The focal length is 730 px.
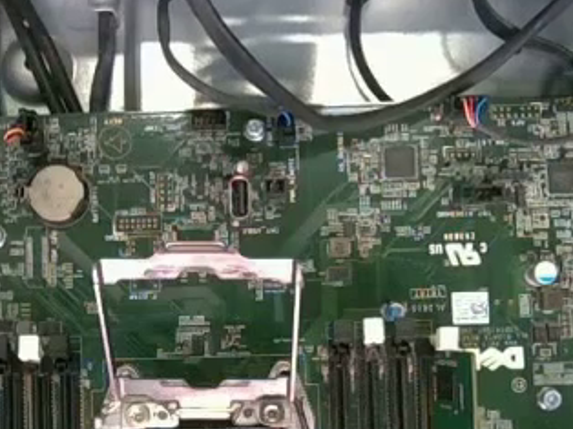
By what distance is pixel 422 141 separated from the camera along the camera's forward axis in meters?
0.267

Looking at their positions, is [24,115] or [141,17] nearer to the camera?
[24,115]

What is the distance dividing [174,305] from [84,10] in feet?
0.405

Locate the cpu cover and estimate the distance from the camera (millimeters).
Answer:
[199, 269], 249 millimeters

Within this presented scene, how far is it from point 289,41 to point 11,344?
0.501 feet

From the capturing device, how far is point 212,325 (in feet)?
0.829

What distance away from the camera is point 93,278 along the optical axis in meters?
0.242

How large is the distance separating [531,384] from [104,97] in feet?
0.620

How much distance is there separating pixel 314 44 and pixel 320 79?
0.045 feet

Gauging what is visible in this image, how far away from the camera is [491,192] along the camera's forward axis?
256 millimetres

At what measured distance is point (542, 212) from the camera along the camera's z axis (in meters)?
0.265

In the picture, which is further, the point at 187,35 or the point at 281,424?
the point at 187,35

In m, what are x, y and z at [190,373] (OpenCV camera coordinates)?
(-0.034, 0.056, 0.250)

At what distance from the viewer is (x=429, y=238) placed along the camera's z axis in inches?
10.30

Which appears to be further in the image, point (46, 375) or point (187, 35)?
point (187, 35)

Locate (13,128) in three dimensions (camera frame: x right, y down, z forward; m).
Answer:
(-0.091, -0.029, 0.239)

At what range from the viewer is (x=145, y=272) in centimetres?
24.7

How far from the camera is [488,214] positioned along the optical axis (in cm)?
26.4
